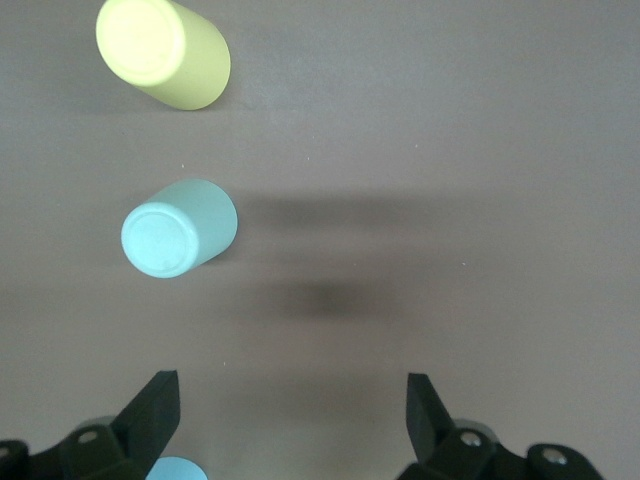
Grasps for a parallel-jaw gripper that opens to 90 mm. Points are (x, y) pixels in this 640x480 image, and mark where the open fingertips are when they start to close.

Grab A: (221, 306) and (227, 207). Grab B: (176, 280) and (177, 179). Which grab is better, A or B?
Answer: B

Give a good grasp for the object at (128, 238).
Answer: [[151, 184], [210, 273]]

